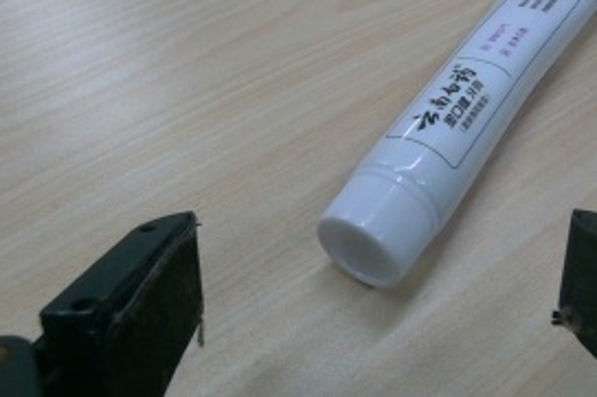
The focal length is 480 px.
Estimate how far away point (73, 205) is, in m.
0.156
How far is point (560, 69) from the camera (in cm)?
19.2
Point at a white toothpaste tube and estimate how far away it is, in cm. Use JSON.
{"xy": [387, 213], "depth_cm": 12.0}
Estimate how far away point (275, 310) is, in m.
0.134
